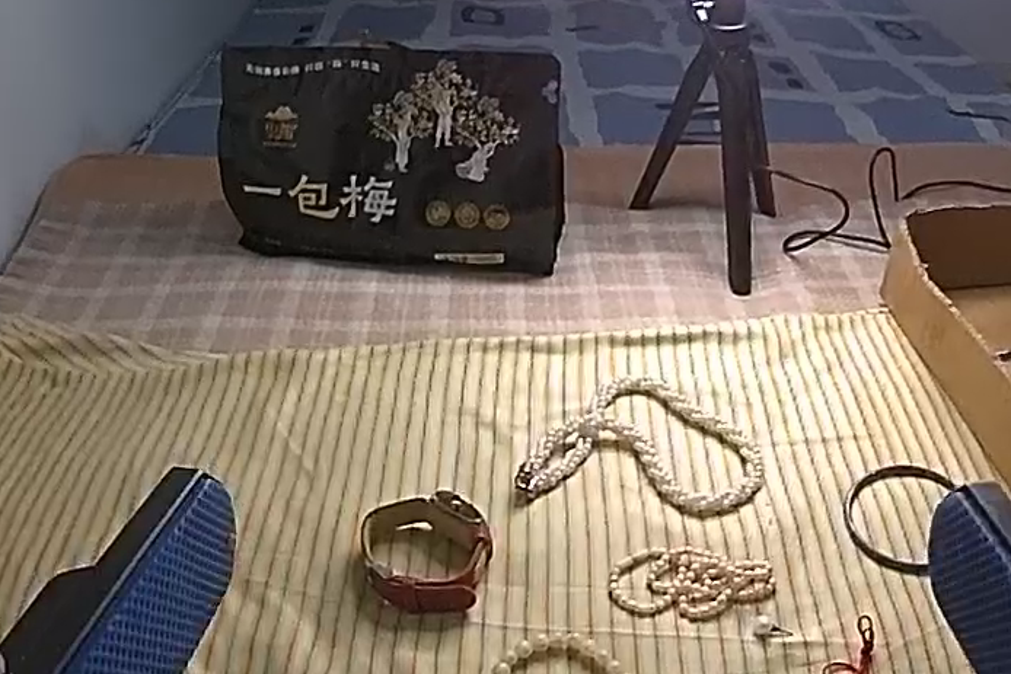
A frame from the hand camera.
Query: Verify: width of the black printed bag > 0.07 m?
Result: yes
Query: Determine whether the black printed bag or the brown leather watch is closer to the camera.
Result: brown leather watch
Query: How far is the tripod located at column 727, row 54 from me, looking through this camera in meters? Just the number.
Result: 0.577
